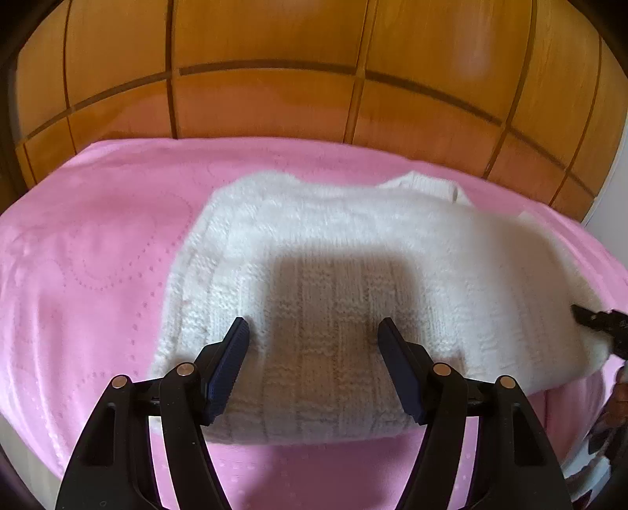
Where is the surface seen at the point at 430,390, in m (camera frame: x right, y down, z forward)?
(0.041, 0.047, 0.067)

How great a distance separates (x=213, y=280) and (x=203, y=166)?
0.228 meters

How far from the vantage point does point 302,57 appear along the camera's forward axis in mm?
327

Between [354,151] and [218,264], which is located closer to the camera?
[218,264]

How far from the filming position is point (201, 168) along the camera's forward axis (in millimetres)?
290

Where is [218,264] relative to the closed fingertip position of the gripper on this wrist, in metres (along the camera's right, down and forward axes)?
(-0.063, -0.029, 0.020)

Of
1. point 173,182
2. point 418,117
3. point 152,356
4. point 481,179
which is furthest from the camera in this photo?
point 481,179

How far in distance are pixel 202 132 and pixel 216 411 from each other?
1.714 feet

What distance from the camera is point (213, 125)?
0.416 m

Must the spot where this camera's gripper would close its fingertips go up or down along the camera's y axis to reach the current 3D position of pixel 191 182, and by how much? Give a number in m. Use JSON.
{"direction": "up", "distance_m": 0.127}

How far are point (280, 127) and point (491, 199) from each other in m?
0.482

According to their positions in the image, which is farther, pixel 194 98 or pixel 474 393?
pixel 194 98

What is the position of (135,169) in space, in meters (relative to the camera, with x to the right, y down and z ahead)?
(-0.290, -0.141, 0.288)

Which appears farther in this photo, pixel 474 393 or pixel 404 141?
pixel 404 141

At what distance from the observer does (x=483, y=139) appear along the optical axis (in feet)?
1.402

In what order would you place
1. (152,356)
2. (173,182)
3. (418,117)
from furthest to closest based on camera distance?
(418,117)
(173,182)
(152,356)

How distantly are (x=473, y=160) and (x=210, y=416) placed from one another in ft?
2.194

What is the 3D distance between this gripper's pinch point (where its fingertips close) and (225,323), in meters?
0.050

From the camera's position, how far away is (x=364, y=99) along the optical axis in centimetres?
39.1

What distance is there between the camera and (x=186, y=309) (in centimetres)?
12.6

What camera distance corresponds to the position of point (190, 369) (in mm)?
71

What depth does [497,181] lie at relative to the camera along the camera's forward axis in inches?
19.96

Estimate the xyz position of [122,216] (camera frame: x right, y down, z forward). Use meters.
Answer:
(-0.216, -0.044, 0.202)

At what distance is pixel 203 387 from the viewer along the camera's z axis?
0.066 metres

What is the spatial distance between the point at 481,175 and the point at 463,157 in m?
0.091

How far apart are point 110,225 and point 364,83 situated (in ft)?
1.546

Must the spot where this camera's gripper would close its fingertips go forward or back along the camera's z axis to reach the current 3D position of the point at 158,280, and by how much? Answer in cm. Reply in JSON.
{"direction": "forward", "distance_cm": 2.6}
